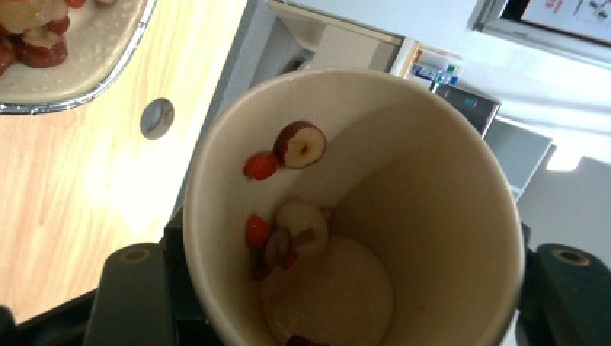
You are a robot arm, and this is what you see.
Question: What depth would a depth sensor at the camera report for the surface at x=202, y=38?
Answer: 36.5 cm.

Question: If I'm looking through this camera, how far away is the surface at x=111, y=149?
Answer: 31.4 cm.

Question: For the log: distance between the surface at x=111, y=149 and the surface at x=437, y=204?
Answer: 32.2 cm.

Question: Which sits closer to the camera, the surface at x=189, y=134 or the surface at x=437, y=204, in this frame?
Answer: The surface at x=437, y=204.

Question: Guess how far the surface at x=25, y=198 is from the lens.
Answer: 25.8 cm.

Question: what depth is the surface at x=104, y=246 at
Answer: 36.1 cm.

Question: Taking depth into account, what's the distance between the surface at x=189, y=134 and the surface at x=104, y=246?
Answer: 16.7 cm.

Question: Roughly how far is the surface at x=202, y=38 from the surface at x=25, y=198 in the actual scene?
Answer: 23.6 cm.

